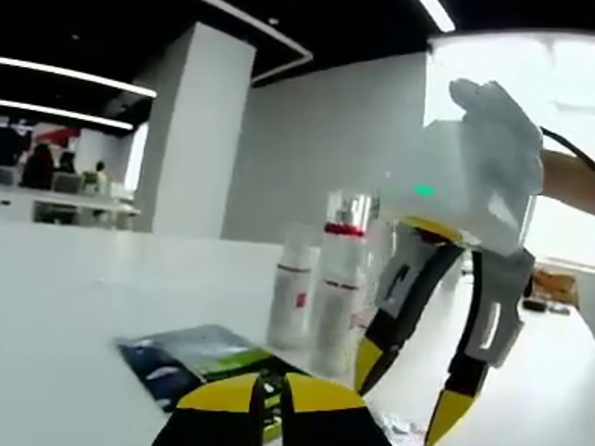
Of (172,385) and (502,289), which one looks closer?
(502,289)

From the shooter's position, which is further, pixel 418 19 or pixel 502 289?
pixel 418 19

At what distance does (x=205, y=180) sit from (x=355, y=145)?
1346 mm

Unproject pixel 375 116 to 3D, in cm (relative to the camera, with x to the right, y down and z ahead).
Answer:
(69.2, -91.8, 266.9)

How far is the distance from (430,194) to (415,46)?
9.759ft

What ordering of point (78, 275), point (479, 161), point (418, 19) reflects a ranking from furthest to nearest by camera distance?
point (418, 19), point (78, 275), point (479, 161)

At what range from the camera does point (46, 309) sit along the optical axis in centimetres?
24.6

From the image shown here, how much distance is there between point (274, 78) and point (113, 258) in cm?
349.3

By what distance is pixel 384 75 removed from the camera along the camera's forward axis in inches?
104.35

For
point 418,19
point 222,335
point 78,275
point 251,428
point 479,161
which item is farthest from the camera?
point 418,19

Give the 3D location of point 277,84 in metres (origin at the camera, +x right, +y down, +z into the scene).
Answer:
(-0.202, -1.585, 3.481)

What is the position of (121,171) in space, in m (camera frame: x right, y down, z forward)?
(-2.645, -0.788, 4.356)

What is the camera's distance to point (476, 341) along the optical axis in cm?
15.5

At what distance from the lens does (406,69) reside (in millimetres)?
2517

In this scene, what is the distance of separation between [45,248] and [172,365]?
1.437 feet

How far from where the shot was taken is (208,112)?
2.682 meters

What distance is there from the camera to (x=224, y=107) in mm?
2779

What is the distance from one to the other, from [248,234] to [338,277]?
10.493ft

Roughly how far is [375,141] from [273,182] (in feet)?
3.813

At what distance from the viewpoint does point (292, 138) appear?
126.98 inches

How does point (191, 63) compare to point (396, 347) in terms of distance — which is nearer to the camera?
point (396, 347)

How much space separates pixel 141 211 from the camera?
2.585m

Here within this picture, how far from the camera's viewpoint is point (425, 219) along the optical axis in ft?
0.459
